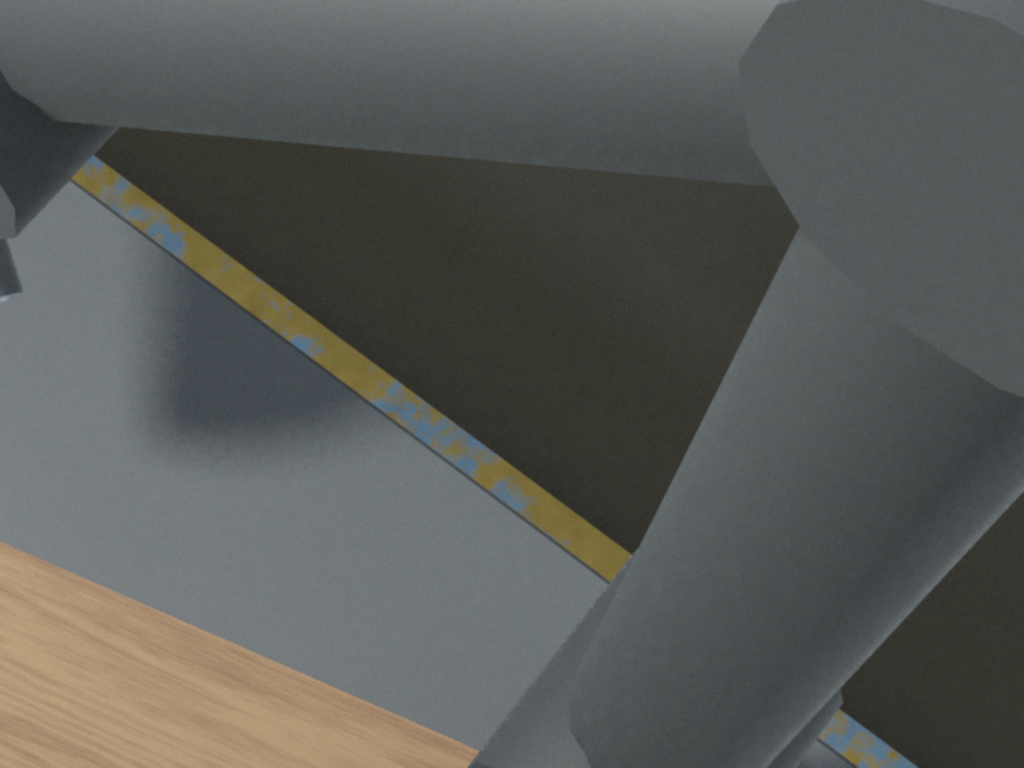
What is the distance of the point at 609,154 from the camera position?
15.56 inches

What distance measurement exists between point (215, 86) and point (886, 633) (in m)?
0.203

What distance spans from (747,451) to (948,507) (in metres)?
0.045

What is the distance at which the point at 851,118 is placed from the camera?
0.320 m

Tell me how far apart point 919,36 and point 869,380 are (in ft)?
0.388

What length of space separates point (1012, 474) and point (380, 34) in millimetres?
135

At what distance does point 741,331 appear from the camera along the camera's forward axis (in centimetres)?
150.5

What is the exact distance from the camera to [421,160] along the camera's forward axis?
1.638 m

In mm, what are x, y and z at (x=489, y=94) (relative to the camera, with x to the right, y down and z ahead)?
(-4, -47, 401)

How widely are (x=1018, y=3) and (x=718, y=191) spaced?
1105 mm

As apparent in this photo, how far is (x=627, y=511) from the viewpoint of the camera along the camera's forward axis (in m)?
1.882

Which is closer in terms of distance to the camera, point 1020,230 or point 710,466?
point 1020,230

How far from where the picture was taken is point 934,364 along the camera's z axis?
1.270 feet

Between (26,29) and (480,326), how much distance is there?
1.298m

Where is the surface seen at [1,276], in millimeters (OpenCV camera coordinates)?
(-170, -36, 814)

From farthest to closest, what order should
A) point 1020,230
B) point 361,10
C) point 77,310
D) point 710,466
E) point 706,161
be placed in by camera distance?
1. point 77,310
2. point 710,466
3. point 361,10
4. point 706,161
5. point 1020,230

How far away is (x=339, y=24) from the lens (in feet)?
1.383

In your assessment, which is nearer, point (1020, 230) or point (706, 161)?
point (1020, 230)

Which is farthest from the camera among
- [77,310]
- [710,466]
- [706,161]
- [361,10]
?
[77,310]

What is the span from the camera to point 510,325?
1.754 metres

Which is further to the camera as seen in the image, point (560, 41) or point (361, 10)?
point (361, 10)

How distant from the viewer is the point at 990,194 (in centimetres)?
31.3

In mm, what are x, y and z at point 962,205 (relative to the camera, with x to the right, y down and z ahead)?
(59, -23, 320)
